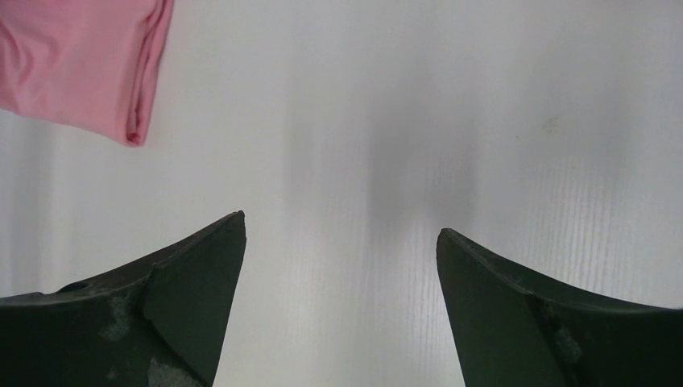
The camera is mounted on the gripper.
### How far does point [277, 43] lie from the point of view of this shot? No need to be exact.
31 cm

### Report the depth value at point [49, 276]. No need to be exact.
45 cm

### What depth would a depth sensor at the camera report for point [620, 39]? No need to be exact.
22 cm

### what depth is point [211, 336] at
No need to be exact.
11 cm

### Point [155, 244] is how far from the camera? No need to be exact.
38 cm

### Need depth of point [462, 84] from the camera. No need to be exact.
25 cm

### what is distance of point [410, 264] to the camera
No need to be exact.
27 cm

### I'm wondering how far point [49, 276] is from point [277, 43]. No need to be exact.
43 cm

